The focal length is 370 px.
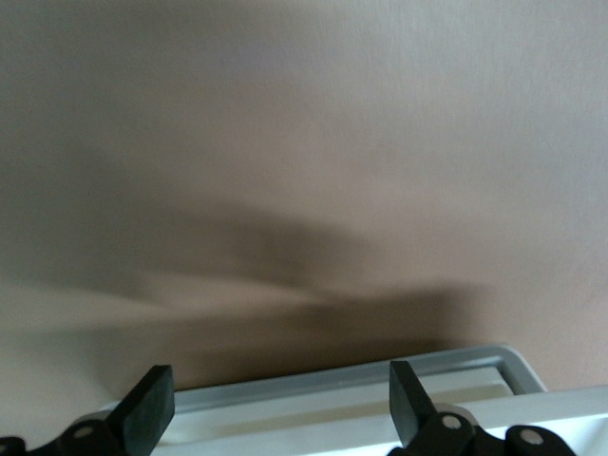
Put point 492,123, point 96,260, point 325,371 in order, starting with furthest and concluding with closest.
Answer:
point 325,371 → point 96,260 → point 492,123

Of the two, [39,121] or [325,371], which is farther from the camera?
[325,371]

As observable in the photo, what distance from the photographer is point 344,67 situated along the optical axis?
0.14m

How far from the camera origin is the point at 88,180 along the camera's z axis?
0.16 m

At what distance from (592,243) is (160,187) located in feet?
0.74

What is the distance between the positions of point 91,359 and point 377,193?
0.20 meters

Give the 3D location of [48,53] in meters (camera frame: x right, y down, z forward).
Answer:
(-0.095, -0.066, 0.135)

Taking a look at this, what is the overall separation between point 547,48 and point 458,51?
3.6 cm

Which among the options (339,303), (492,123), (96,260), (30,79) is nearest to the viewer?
(30,79)

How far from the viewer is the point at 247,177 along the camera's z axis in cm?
16.6

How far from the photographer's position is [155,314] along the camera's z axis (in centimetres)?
20.9

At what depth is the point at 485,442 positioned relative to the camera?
101mm

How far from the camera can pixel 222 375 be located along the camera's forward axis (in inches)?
9.53

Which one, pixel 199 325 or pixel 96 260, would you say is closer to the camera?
pixel 96 260

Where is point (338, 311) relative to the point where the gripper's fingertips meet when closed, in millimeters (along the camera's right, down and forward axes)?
(29, -16, 51)

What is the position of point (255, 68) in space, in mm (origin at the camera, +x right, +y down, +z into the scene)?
(-20, -63, 142)

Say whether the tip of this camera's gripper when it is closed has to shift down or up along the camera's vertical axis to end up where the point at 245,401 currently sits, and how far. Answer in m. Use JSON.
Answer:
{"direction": "down", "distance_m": 0.043}

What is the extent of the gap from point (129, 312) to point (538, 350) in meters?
0.26

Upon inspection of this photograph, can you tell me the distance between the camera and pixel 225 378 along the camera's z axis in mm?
244

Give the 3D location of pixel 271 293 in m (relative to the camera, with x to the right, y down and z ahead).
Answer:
(-0.020, 0.034, 0.205)

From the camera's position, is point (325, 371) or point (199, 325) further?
point (325, 371)

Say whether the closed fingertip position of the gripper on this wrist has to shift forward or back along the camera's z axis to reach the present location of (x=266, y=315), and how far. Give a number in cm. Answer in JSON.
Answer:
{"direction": "forward", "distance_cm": 5.0}

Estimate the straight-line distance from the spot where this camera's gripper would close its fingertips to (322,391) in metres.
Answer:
0.07

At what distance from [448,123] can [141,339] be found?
205 millimetres

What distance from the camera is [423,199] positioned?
17.8 cm

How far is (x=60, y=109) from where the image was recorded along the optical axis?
146 mm

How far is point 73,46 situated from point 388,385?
0.23m
